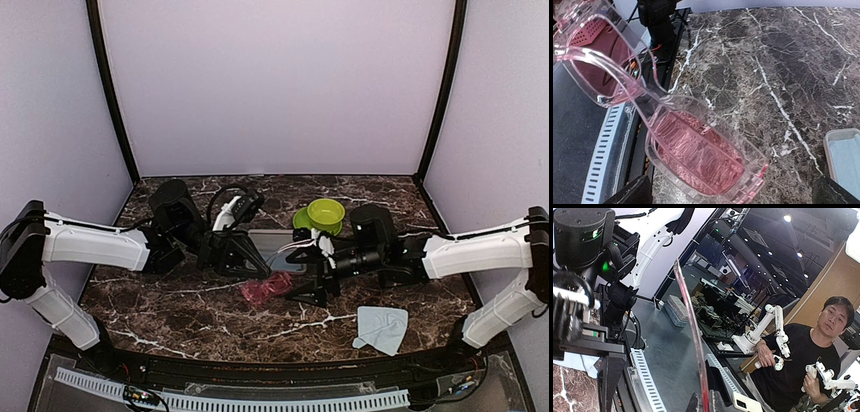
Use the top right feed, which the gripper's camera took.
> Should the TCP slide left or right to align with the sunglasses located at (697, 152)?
The answer is left.
